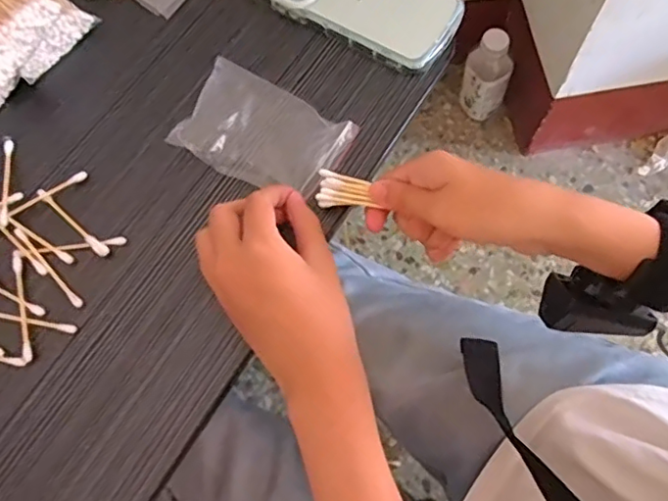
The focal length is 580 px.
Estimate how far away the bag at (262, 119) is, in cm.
40.3
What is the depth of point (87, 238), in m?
0.38
